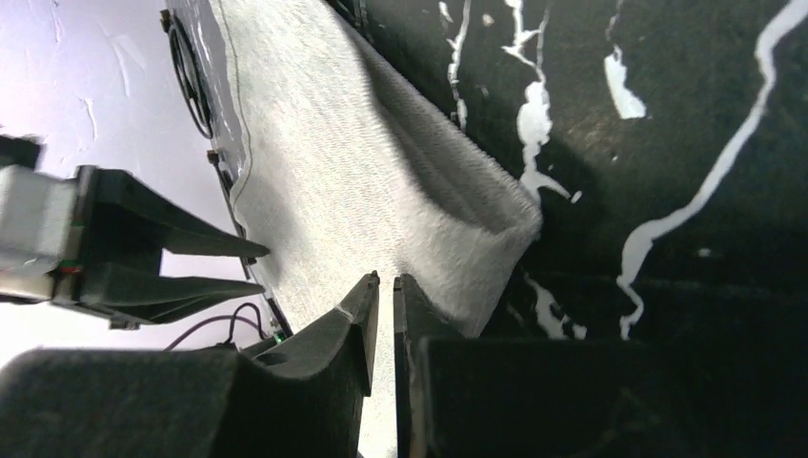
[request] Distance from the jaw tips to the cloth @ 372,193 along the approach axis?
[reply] I'd say 3 cm.
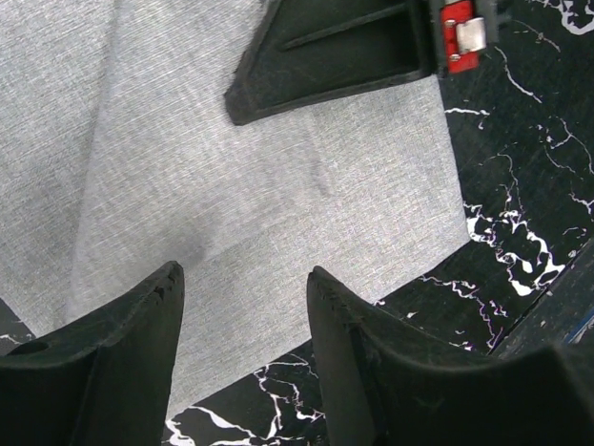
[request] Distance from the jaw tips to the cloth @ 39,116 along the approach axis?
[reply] I'd say 7 cm.
